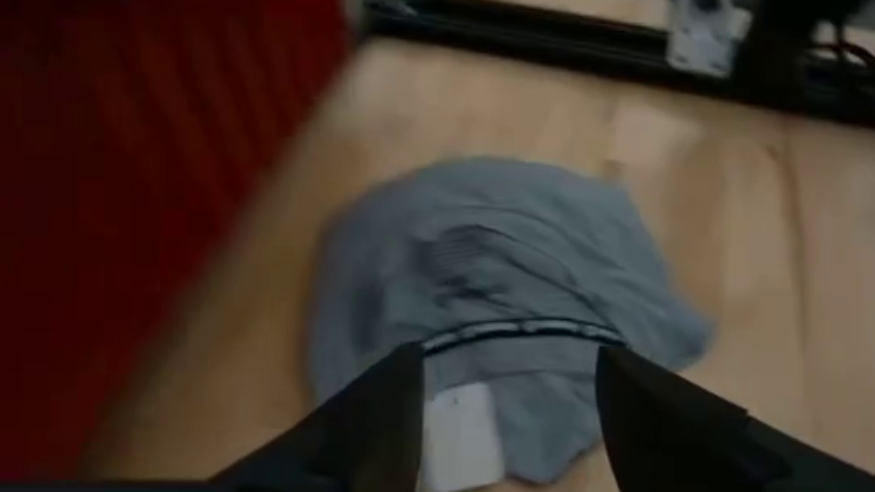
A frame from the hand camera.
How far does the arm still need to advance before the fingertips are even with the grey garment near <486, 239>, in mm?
198 mm

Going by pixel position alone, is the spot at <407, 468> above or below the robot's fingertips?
below

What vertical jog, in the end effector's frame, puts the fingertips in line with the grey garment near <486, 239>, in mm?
down 30 mm

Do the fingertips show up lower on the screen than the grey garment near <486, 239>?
yes

